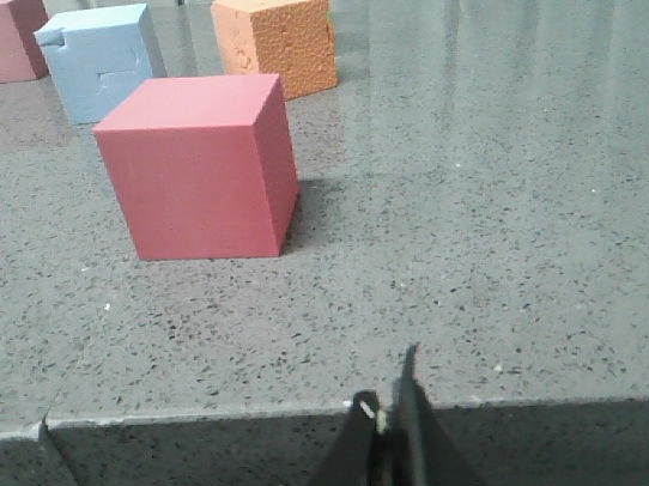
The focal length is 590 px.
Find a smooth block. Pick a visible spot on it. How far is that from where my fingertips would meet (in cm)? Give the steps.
Where the fingertips would meet: at (394, 435), depth ~ 11.7 cm
Smooth block: at (200, 170), depth ~ 23.2 cm
Ahead = object depth - fingertip depth = 23.2 - 11.7 = 11.5 cm
Right of the fingertips ~ -7.3 cm
Down from the fingertips ~ -7.2 cm
Distance = sqrt(ahead**2 + right**2 + down**2) = sqrt(11.5**2 + (-7.3)**2 + (-7.2)**2) = 15.4 cm
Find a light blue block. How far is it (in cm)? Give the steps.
Location: (102, 50)
Edge pixels: (53, 77), (155, 35)
Size in pixels = sqrt((155 - 53)**2 + (77 - 35)**2) = 110 px
True size ~ 7.2 cm
Distance = focal length * true size / size in pixels = 590 * 7.2 / 110 = 38.6 cm
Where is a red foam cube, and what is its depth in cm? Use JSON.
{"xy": [22, 62], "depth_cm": 48.8}
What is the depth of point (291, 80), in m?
0.41
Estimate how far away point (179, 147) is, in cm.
22.6
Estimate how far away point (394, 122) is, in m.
0.37
